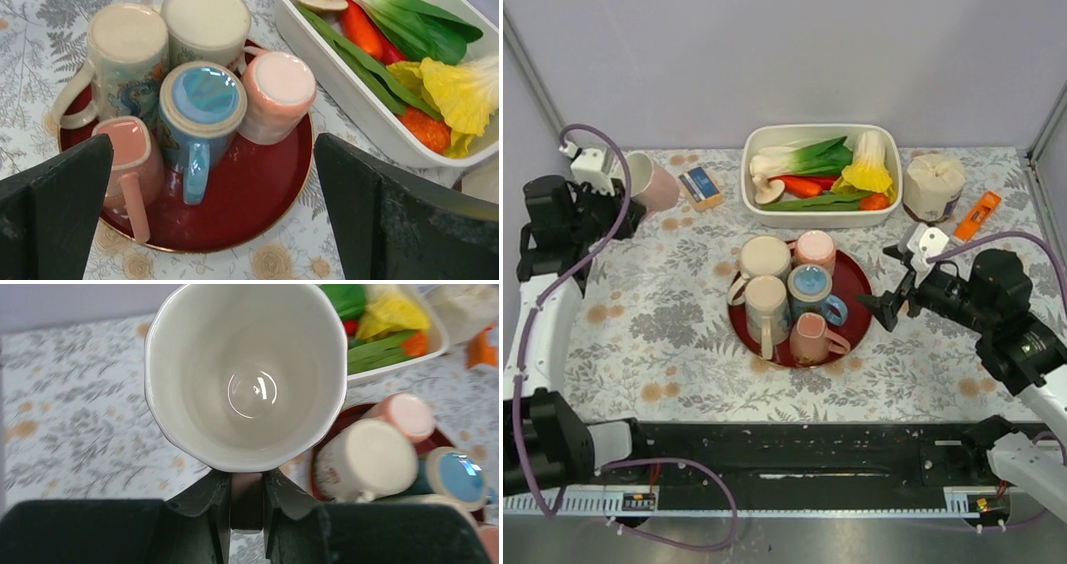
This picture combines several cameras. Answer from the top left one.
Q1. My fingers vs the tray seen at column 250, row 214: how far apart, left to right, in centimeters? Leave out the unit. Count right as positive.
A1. 4

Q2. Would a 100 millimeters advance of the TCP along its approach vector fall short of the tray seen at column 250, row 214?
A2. no

